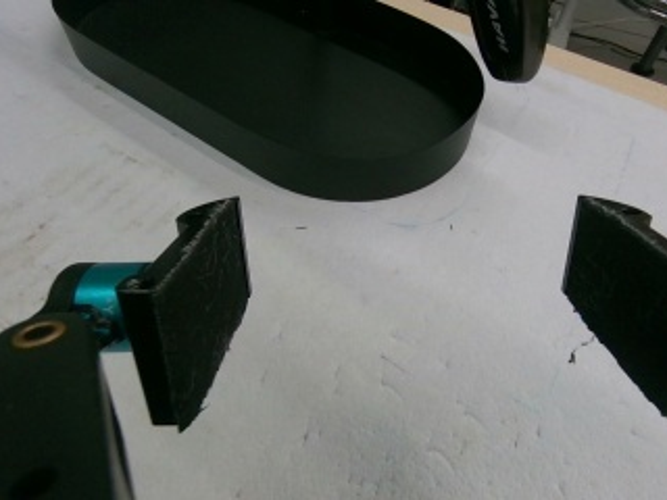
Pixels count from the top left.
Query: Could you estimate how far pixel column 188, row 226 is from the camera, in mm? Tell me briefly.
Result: About 96 millimeters from the camera.
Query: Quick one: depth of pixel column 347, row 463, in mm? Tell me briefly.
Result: 158 millimeters, roughly.
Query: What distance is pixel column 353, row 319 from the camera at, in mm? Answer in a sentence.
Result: It's 193 millimeters away.
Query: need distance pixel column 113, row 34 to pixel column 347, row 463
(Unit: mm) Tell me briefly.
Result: approx 322 millimeters
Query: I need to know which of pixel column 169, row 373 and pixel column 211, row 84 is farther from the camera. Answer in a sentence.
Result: It's pixel column 211, row 84.
